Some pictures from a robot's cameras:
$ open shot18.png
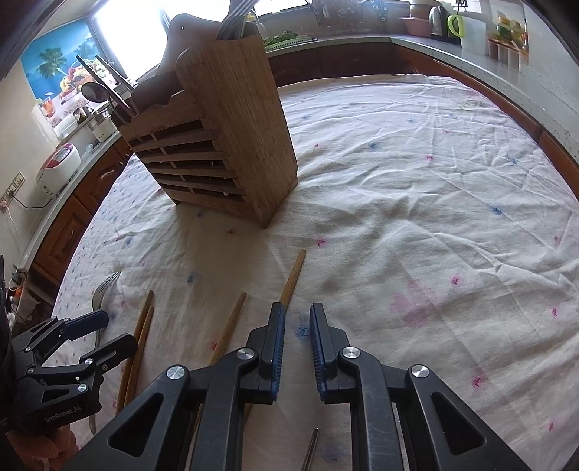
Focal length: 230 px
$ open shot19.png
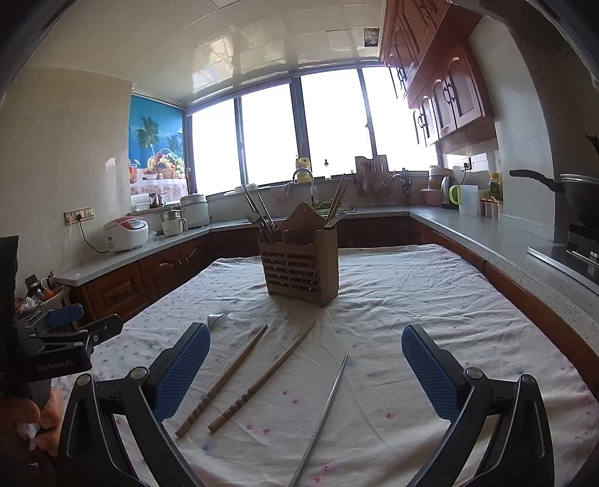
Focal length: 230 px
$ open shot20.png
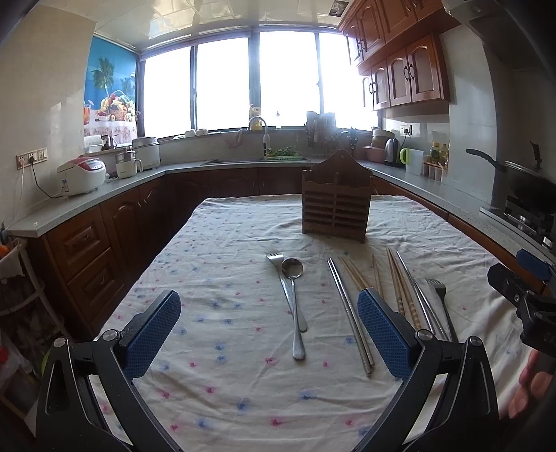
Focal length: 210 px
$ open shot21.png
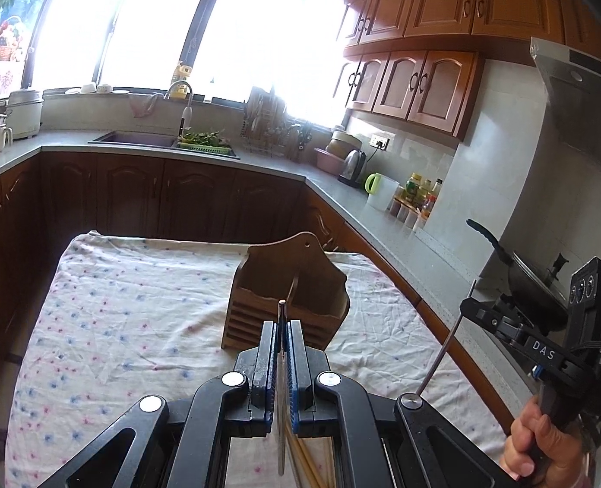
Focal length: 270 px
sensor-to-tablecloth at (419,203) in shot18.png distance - 6 inches.
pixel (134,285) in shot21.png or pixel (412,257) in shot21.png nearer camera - Pixel (134,285) in shot21.png.
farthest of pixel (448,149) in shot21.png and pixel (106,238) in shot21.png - Pixel (448,149) in shot21.png.
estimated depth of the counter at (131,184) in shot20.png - 42 inches.
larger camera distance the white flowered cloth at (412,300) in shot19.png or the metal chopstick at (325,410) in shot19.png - The white flowered cloth.
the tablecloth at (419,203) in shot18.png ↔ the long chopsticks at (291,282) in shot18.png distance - 4 inches.
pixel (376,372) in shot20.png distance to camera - 6 inches.
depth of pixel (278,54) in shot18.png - 33 inches.
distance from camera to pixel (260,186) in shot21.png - 52 inches.
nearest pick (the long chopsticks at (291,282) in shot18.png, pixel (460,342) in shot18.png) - Pixel (460,342) in shot18.png.
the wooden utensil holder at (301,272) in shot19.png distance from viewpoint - 17 inches.
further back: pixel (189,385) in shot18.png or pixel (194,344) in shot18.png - Pixel (194,344) in shot18.png.
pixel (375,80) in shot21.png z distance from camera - 51 inches.
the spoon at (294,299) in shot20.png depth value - 11 inches.
